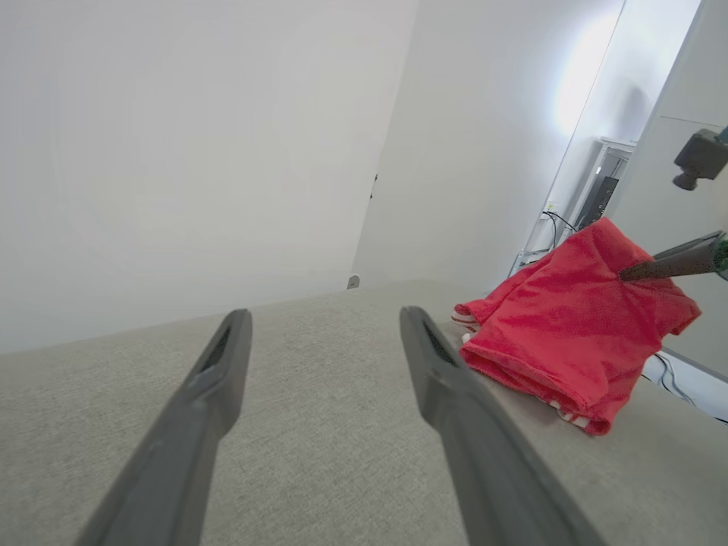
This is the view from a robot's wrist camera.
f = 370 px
What's the depth of the surface at (14,252) in this frame? Use a full sentence. From the lens, the surface at (14,252) is about 32.2 centimetres away.
How far from the surface at (102,108) is the surface at (76,308)? Use a full sentence. Measured in 3D, the distance from the surface at (76,308) to the surface at (102,108) is 22.0 centimetres.
How far from the camera would you say the surface at (107,115) is? Use a full sentence. The surface at (107,115) sits 34.2 centimetres from the camera.
Has the surface at (127,262) got more than 70 centimetres of space between it and the camera? no
For this image, determine the depth of the surface at (76,308). Use a full sentence. Relative to the camera, the surface at (76,308) sits at a depth of 38.4 centimetres.
How far is the surface at (14,312) from me, looking through this camera? Use a full sentence. The depth at the surface at (14,312) is 33.7 centimetres.
